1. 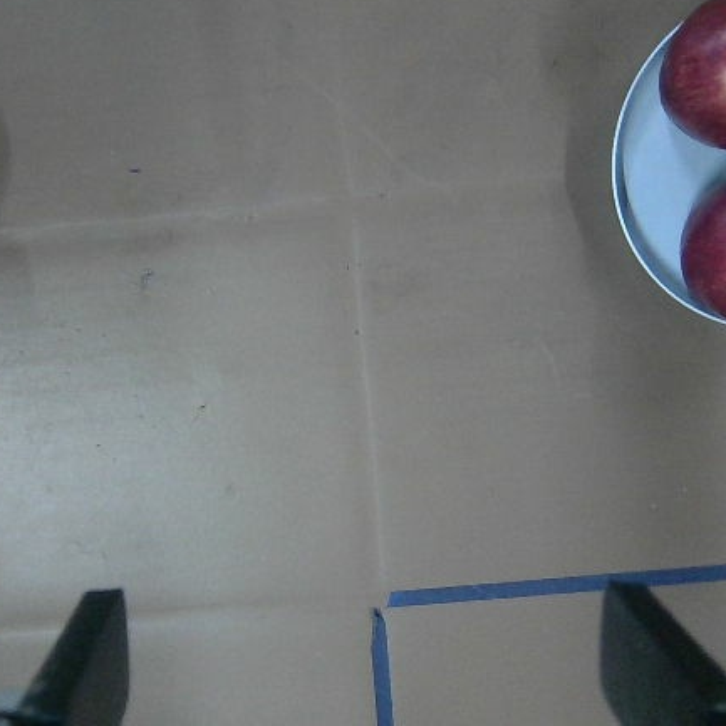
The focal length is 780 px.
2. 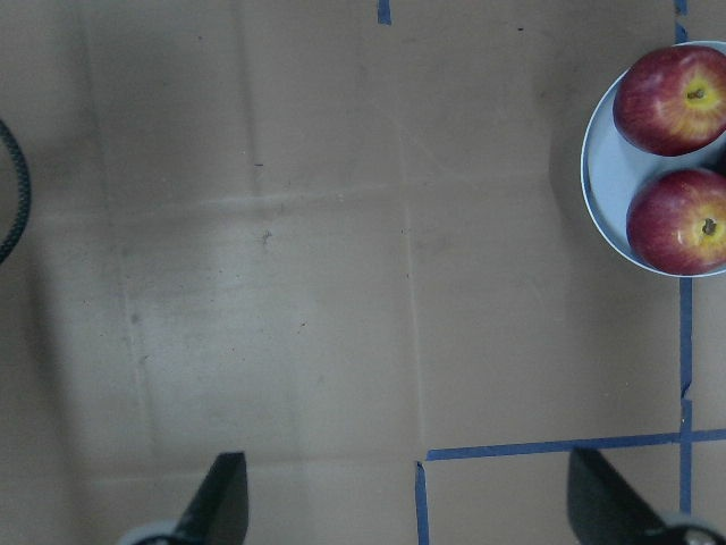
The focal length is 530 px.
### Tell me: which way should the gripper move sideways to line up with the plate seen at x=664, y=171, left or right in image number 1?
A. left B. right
B

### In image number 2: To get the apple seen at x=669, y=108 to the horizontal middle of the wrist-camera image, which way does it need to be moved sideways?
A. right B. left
B

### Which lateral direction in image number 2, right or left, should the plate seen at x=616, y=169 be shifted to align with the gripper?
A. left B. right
A

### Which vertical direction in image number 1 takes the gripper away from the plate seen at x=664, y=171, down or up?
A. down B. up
A

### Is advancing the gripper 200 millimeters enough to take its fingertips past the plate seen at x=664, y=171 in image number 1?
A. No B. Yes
A

